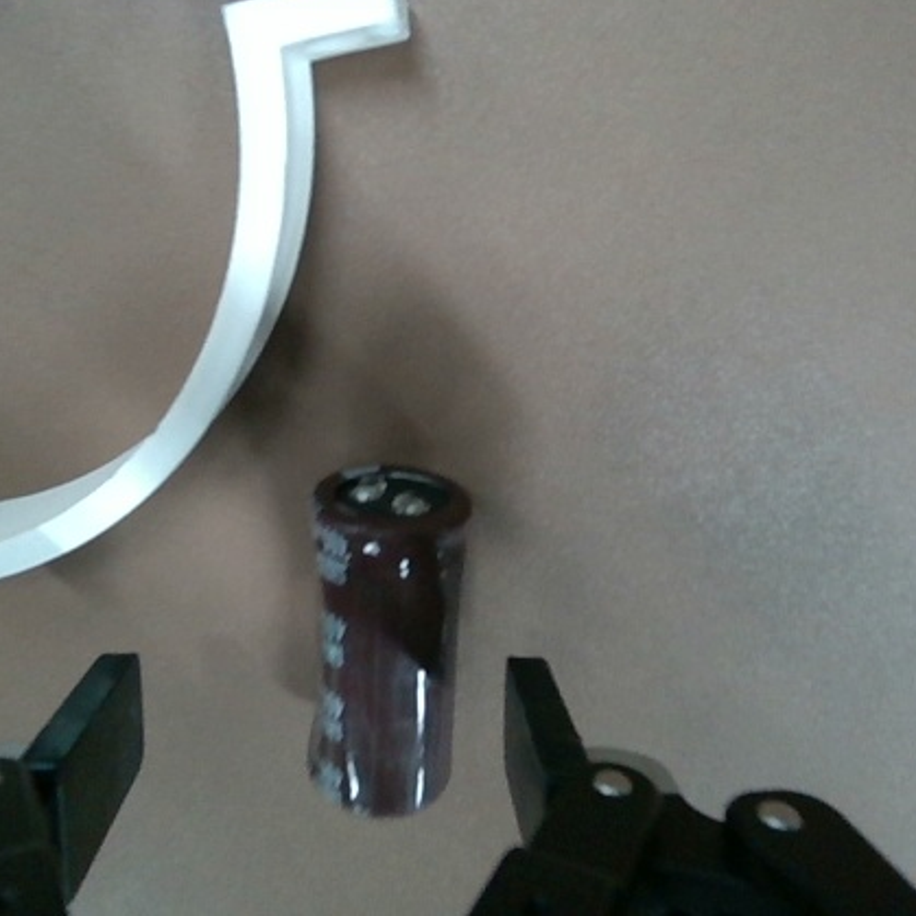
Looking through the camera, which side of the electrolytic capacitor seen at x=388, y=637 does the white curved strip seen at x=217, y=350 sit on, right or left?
left
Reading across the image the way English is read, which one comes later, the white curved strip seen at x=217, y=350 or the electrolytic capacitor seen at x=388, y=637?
the electrolytic capacitor
